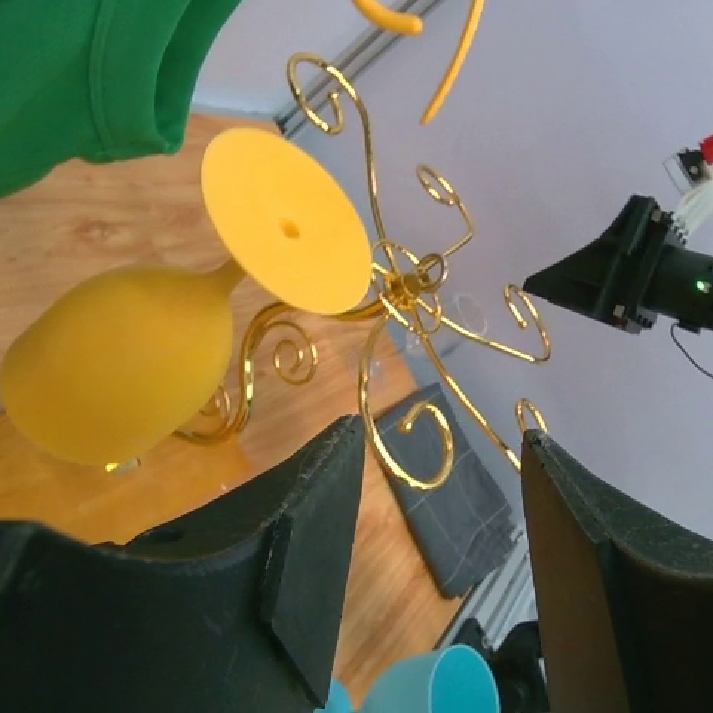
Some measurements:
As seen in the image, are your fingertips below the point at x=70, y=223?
yes
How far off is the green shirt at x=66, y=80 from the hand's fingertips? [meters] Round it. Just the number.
0.20
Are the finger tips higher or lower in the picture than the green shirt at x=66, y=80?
lower
